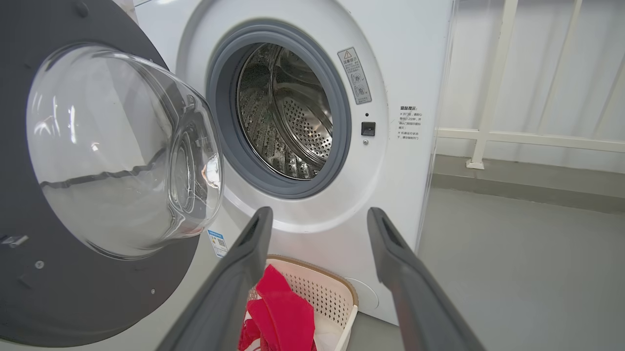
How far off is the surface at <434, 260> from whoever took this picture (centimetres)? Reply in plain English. The camera sees the surface at <434, 260> at a depth of 68.7 cm.
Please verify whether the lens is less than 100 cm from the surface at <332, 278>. Yes
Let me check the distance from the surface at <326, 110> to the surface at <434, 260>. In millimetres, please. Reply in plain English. Taking depth into account, the surface at <326, 110> and the surface at <434, 260> are 540 mm apart.
